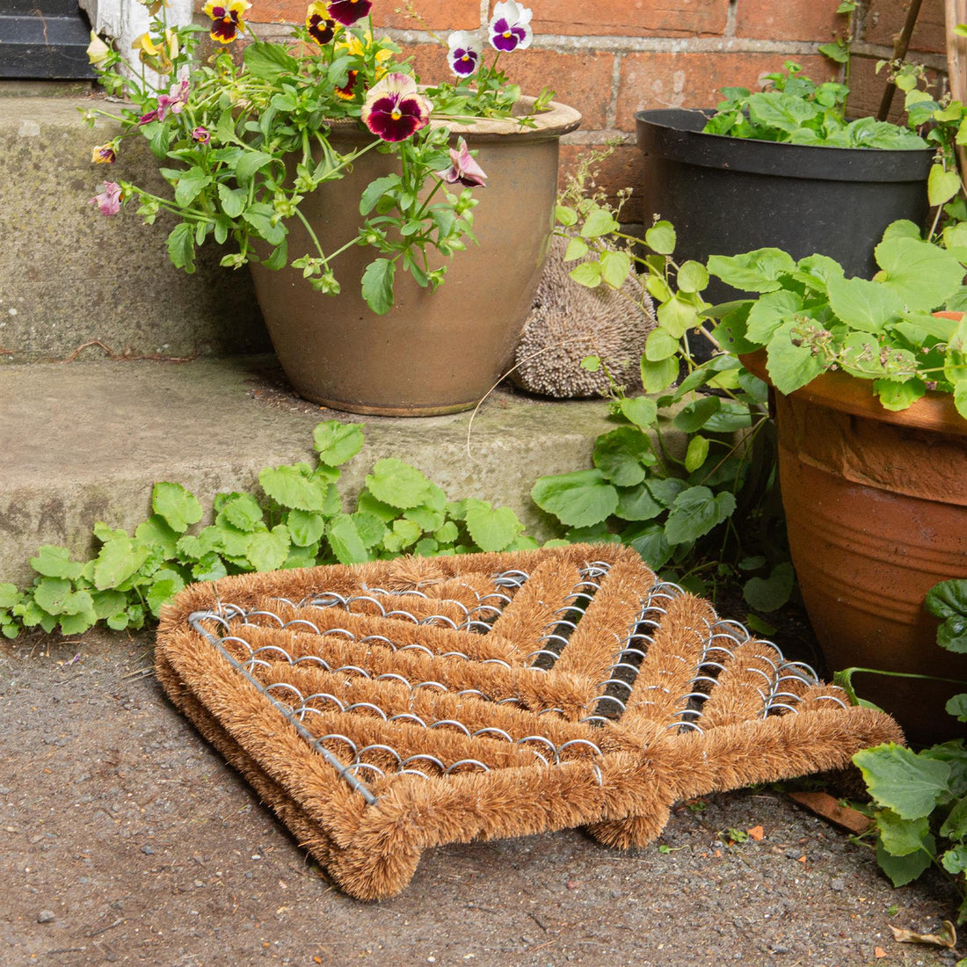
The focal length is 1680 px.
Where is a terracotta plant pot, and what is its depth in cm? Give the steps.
Pixel: (421, 319)
Opposite edges: (301, 395), (578, 125)
Size in the image = sqrt((578 - 301)**2 + (395 - 125)**2) = 387 px
Real size ~ 35.2 cm
Depth = focal length * real size / size in the image = 1680 * 35.2 / 387 = 152.8 cm
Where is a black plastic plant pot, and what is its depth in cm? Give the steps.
Pixel: (774, 193)
Opposite edges: (643, 179), (927, 211)
Size in the image = sqrt((927 - 643)**2 + (211 - 179)**2) = 286 px
Real size ~ 28.7 cm
Depth = focal length * real size / size in the image = 1680 * 28.7 / 286 = 168.6 cm
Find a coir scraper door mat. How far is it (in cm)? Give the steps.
Pixel: (487, 701)
Opposite edges: (163, 684), (893, 724)
Size in the image = sqrt((893 - 163)**2 + (724 - 684)**2) = 731 px
Real size ~ 56.0 cm
Depth = focal length * real size / size in the image = 1680 * 56.0 / 731 = 128.7 cm
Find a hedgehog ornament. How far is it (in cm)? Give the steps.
Pixel: (581, 332)
Opposite edges: (525, 388), (636, 277)
Size in the image = sqrt((636 - 525)**2 + (388 - 277)**2) = 157 px
Real size ~ 15.4 cm
Depth = focal length * real size / size in the image = 1680 * 15.4 / 157 = 164.8 cm
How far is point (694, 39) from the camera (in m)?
1.881
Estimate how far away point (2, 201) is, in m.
1.601
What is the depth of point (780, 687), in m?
1.338
